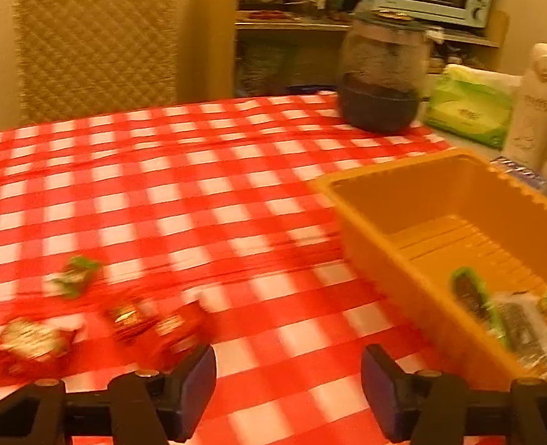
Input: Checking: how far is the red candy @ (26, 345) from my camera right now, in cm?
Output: The camera is 25.8 centimetres from the red candy @ (26, 345).
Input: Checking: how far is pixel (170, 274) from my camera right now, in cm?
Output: The camera is 36.2 centimetres from pixel (170, 274).
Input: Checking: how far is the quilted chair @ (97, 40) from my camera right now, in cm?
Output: The camera is 104.8 centimetres from the quilted chair @ (97, 40).
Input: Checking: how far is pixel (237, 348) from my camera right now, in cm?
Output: The camera is 30.7 centimetres from pixel (237, 348).
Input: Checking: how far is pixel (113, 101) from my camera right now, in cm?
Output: The camera is 114.0 centimetres from pixel (113, 101).
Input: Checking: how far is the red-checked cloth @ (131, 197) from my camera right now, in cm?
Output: The camera is 45.2 centimetres from the red-checked cloth @ (131, 197).
